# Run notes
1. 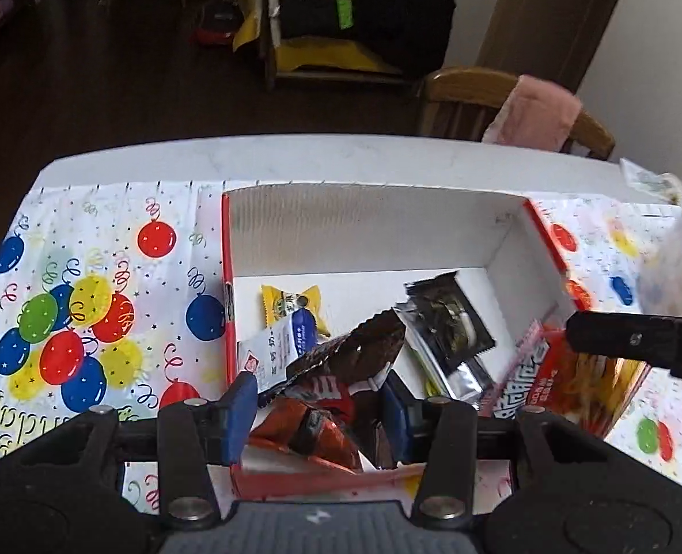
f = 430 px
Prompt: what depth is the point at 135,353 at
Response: About 13.1 in.

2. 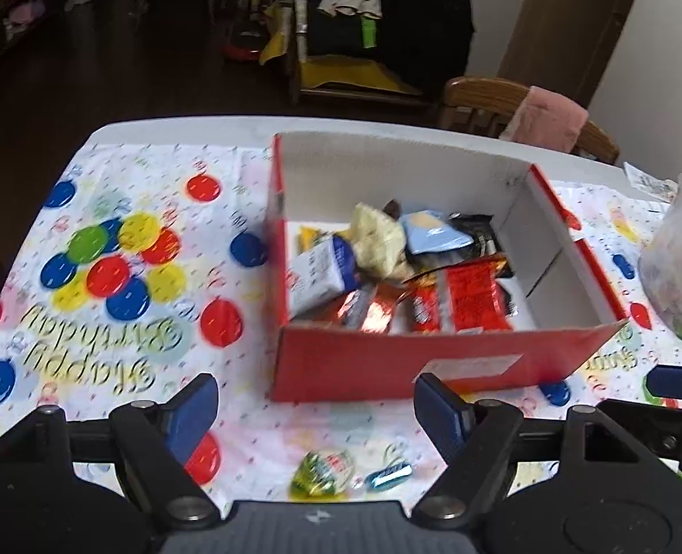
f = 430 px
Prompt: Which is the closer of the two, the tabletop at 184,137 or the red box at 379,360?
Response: The red box, it seems.

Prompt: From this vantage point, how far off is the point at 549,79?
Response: 86.3 in or so.

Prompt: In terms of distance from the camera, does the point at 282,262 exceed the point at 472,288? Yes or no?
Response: No.

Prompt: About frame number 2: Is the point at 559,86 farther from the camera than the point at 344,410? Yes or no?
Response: Yes.

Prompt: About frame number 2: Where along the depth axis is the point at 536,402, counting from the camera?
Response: Its depth is about 14.0 in.

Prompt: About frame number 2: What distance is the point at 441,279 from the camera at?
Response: Roughly 14.6 in from the viewpoint.

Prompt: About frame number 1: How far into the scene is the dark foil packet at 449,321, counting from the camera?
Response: About 13.5 in.

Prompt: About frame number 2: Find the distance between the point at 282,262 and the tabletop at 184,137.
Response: That's roughly 13.8 in.

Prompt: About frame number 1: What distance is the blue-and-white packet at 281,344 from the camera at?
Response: Estimated at 12.2 in.

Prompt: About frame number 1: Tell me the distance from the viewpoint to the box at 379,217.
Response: Roughly 14.7 in from the viewpoint.

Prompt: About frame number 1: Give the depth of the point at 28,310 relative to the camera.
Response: About 13.0 in from the camera.

